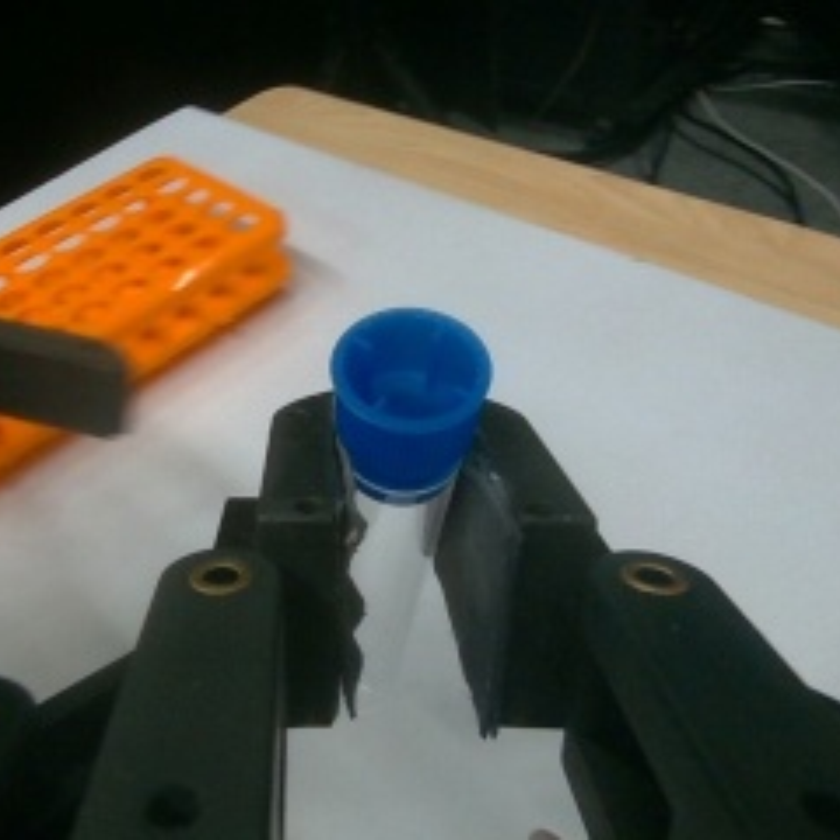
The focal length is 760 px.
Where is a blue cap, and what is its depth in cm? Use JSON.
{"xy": [407, 365], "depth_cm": 8.9}
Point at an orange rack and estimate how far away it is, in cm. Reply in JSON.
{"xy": [152, 260], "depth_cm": 38.1}
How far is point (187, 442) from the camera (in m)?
0.355
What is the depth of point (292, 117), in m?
0.618
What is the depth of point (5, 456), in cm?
34.7
